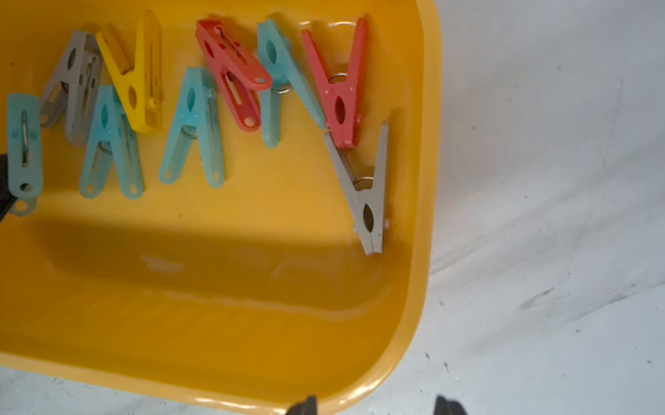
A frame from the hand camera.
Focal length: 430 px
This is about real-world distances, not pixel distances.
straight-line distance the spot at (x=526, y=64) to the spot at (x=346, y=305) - 131 millimeters
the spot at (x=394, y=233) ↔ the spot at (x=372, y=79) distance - 67 millimeters
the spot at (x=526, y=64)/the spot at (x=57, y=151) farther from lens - the spot at (x=57, y=151)
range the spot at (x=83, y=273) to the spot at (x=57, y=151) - 63 millimeters
